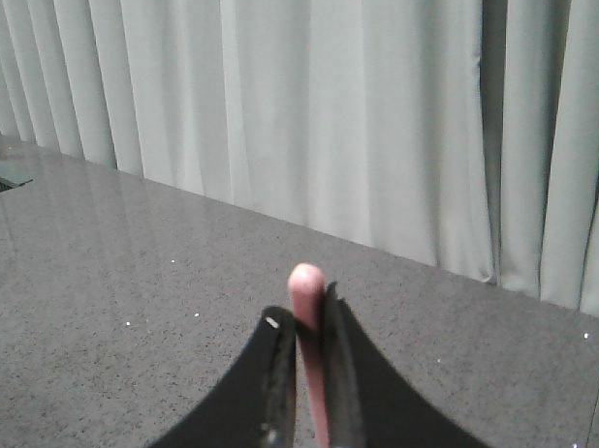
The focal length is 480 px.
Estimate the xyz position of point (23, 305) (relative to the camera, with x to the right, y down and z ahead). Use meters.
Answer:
(-0.382, 0.113, 0.671)

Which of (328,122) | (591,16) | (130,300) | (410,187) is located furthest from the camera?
(328,122)

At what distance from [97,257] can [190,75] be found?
1.241 feet

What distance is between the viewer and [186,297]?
0.681 metres

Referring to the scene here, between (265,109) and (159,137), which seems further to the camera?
(159,137)

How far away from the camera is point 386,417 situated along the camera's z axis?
0.228 ft

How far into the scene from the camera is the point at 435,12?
0.618 m

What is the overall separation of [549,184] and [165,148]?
0.767m

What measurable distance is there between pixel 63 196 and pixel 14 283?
364 mm

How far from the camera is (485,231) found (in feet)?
2.213

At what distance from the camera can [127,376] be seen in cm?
53.9

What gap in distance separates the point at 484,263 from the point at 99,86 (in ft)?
3.118

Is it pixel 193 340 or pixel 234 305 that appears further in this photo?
pixel 234 305

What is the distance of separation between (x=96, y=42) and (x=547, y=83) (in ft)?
3.042

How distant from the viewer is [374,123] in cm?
72.3

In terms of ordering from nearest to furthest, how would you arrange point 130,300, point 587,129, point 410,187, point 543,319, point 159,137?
point 587,129 < point 543,319 < point 130,300 < point 410,187 < point 159,137

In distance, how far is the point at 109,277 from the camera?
73.5 cm

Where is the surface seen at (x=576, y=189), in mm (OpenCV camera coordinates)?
(342, -43, 596)

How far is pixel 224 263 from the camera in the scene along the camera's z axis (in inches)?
30.10

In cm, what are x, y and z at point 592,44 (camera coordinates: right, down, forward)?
(32.1, -19.6, 52.2)

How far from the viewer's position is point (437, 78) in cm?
65.5

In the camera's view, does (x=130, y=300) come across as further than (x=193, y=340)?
Yes

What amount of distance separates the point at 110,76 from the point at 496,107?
83.6cm
